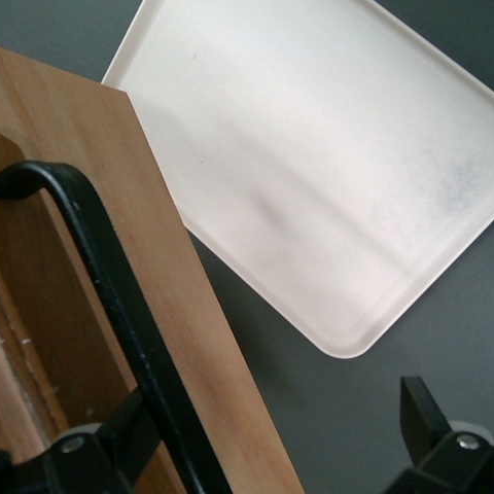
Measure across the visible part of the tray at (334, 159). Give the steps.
Real size: about 27.3 cm
Edge pixels: (200, 240), (399, 23)
Size in pixels = sqrt((399 - 200)^2 + (240 - 23)^2) = 294 px
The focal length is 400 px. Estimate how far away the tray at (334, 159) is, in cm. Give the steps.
Depth = focal length * real size / size in pixels = 400 * 27.3 / 294 = 37.1 cm
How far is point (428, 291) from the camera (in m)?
0.360
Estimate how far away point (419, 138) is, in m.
0.340
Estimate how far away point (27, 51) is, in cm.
44.2
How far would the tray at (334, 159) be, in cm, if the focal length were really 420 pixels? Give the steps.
Depth = focal length * real size / size in pixels = 420 * 27.3 / 294 = 39.0 cm
